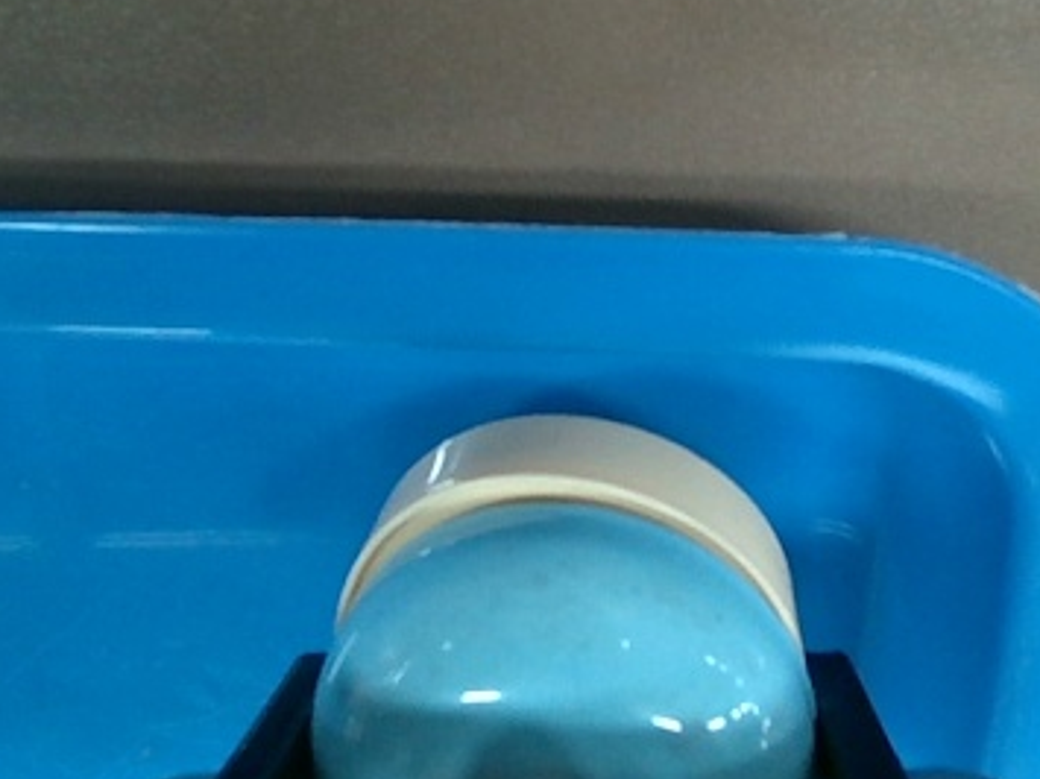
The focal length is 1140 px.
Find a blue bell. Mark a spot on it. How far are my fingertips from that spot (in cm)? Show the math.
Where the fingertips would meet: at (573, 698), depth ≈ 16.4 cm
Blue bell: at (566, 733), depth ≈ 11.2 cm
Ahead = object depth - fingertip depth = 11.2 - 16.4 = -5.2 cm
Right of the fingertips ≈ 0.3 cm
Down from the fingertips ≈ -1.5 cm
Straight-line distance = √(ahead² + right² + down²) = √((-5.2)² + 0.3² + (-1.5)²) = 5.4 cm
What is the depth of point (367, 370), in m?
0.157
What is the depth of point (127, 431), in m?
0.161
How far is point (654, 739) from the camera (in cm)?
11.3
